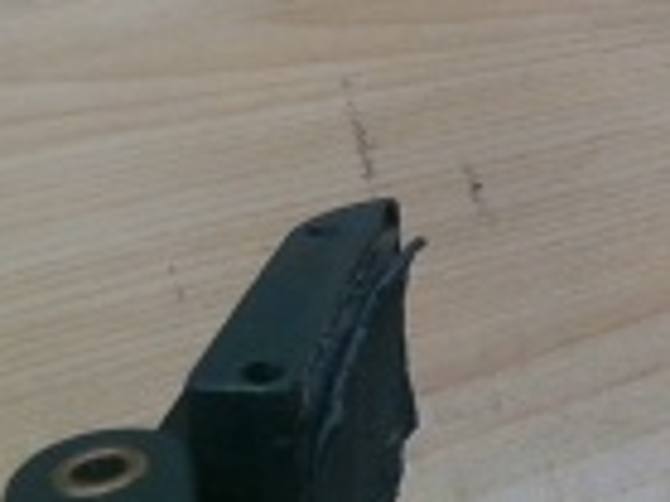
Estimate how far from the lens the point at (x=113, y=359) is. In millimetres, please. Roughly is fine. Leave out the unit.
214
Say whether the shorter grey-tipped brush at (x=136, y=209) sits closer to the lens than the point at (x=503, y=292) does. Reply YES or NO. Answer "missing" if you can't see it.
missing
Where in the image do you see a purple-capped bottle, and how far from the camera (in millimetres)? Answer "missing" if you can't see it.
missing
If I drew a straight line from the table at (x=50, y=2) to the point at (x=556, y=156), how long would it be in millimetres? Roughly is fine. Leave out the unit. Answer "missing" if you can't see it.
131
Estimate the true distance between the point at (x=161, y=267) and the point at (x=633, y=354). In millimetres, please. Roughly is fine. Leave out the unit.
97
